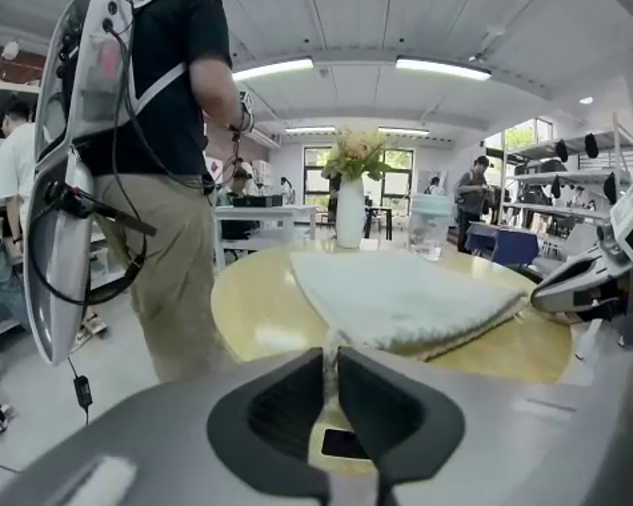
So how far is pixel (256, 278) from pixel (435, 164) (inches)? 249.3 in.
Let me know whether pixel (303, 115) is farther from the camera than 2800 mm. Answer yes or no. Yes.
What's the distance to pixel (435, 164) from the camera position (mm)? 4922 mm.
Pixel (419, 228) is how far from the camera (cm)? 41.1 cm.
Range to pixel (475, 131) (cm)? 352.6 cm.
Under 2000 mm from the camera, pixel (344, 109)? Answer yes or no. No.
